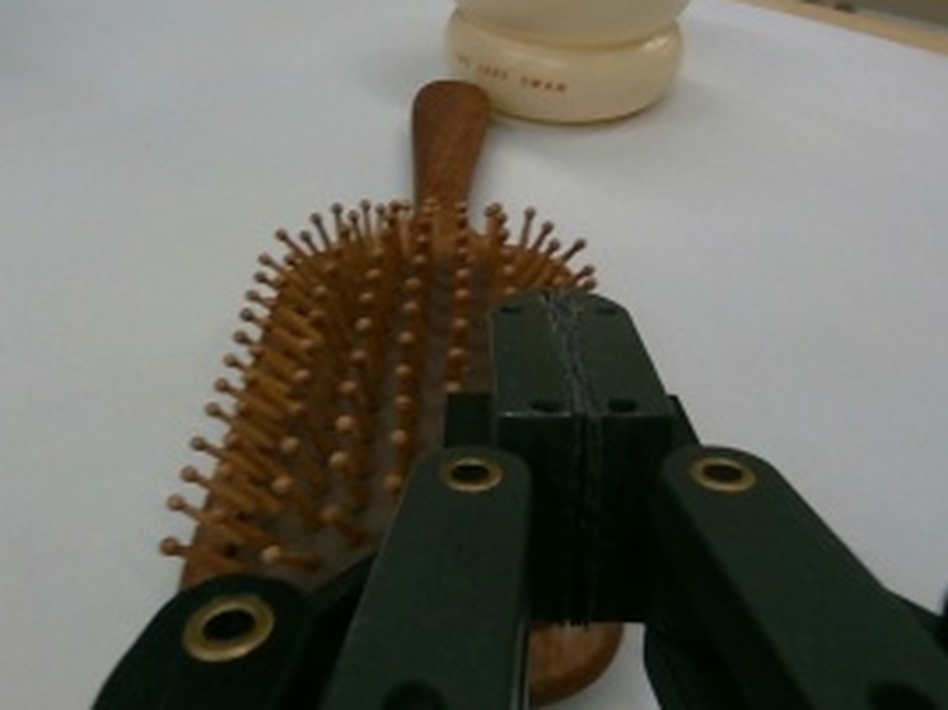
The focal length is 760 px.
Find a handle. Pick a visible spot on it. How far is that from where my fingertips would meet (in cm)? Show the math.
Where the fingertips would meet: pixel (548, 347), depth ≈ 11.2 cm
Handle: pixel (449, 103), depth ≈ 29.0 cm
Forward = object depth − fingertip depth = 29.0 − 11.2 = 17.8 cm
Right of the fingertips ≈ -2.4 cm
Down from the fingertips ≈ -8.3 cm
Total distance = √(forward² + right² + down²) = √(17.8² + (-2.4)² + (-8.3)²) = 19.8 cm
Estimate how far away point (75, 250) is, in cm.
24.1
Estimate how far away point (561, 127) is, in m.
0.313
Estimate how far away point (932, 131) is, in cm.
31.7
